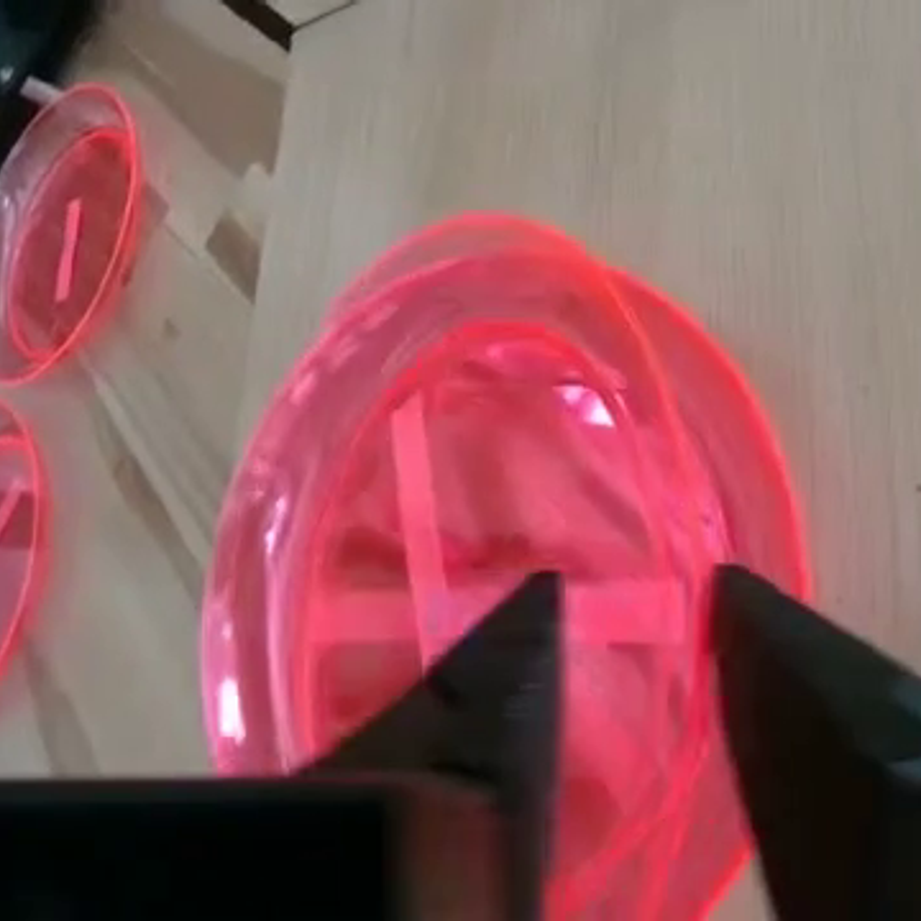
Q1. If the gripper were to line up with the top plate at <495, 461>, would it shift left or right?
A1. left

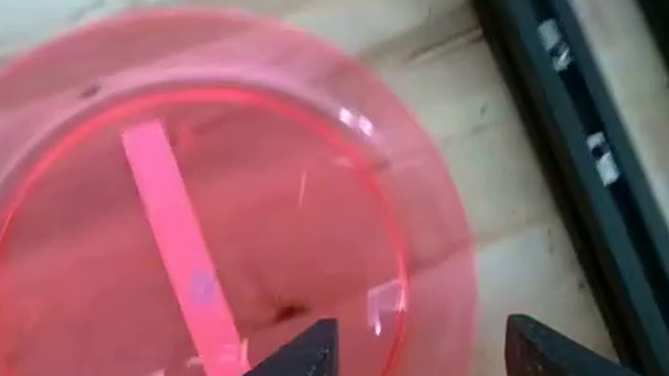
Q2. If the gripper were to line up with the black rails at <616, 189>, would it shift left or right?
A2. right

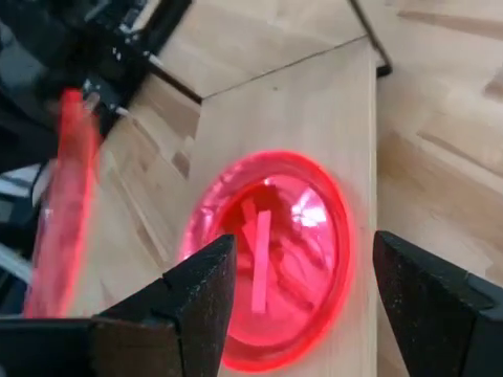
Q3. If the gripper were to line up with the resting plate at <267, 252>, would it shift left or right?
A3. left

